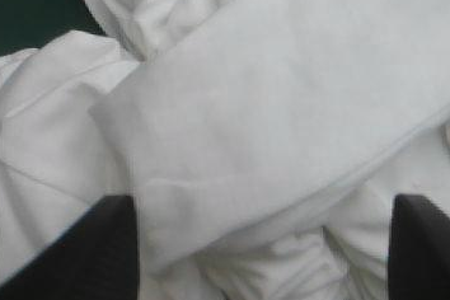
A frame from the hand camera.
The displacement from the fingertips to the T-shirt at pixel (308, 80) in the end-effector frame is 1.2 centimeters to the right, 0.7 centimeters up and 6.6 centimeters forward.
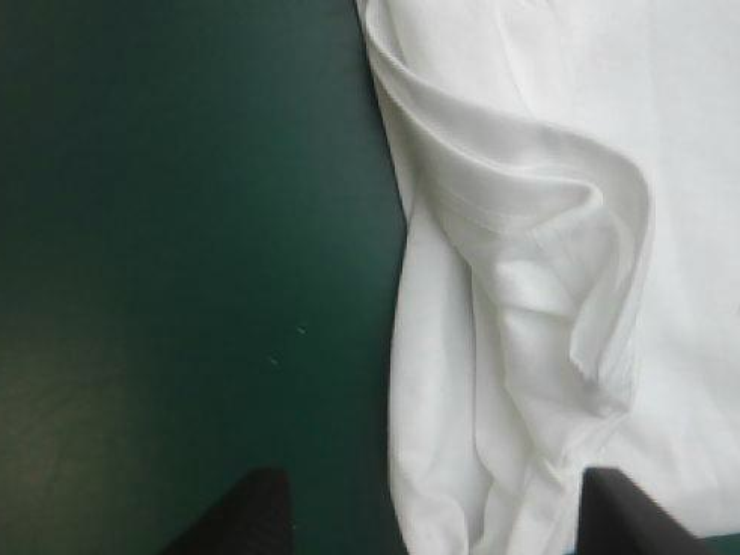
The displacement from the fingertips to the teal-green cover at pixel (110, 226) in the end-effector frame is 10.1 centimeters to the left, 1.8 centimeters up and 12.9 centimeters forward.
